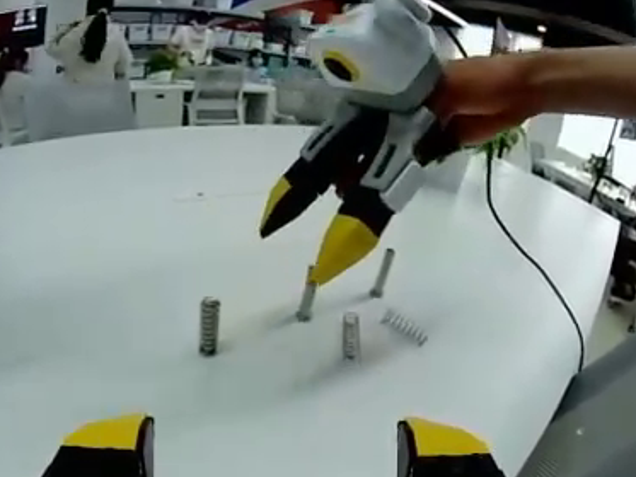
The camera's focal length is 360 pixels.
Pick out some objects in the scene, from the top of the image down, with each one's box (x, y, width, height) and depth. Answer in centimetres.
- green potted plant: [145, 49, 32, 33]; 306.4 cm
- white office chair: [188, 66, 58, 60]; 289.4 cm
- white office chair: [275, 73, 34, 50]; 252.3 cm
- metal spring: [199, 296, 21, 60]; 27.1 cm
- metal spring: [382, 308, 46, 38]; 36.6 cm
- metal spring: [343, 312, 17, 49]; 35.6 cm

